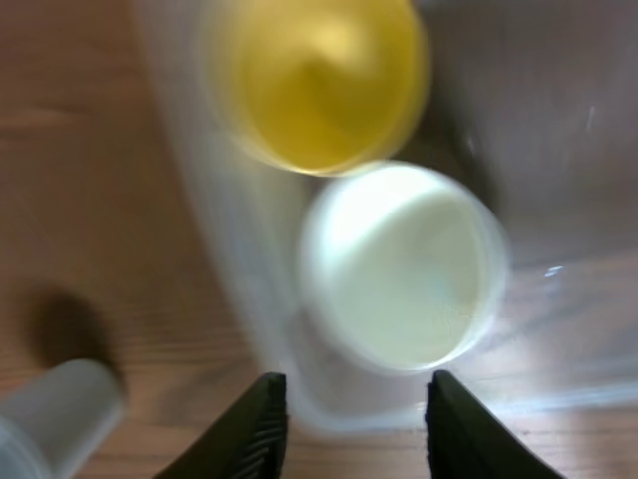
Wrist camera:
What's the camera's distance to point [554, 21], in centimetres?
approximately 20.5 cm
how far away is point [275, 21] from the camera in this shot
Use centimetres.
approximately 16.0 cm
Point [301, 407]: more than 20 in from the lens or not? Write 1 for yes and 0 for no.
0
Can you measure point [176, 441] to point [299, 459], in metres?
approximately 0.098 m
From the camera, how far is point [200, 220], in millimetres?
approximately 281 mm
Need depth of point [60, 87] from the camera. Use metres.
approximately 0.281 m
